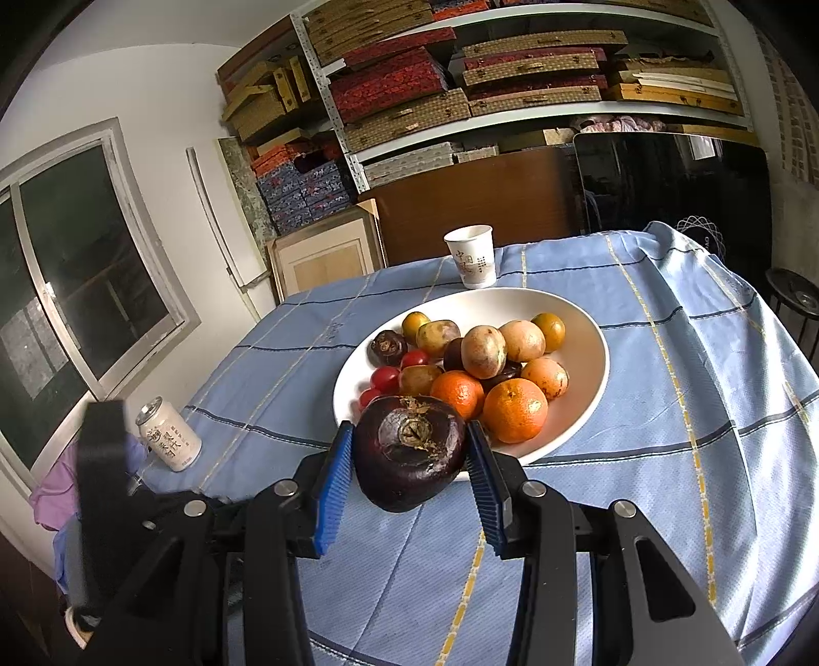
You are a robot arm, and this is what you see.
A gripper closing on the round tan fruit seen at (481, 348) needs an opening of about 3.5 cm.
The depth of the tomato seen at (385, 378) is 29.9 cm.
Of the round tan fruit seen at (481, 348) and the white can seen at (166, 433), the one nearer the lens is the round tan fruit.
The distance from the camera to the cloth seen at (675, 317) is 25.5 cm.
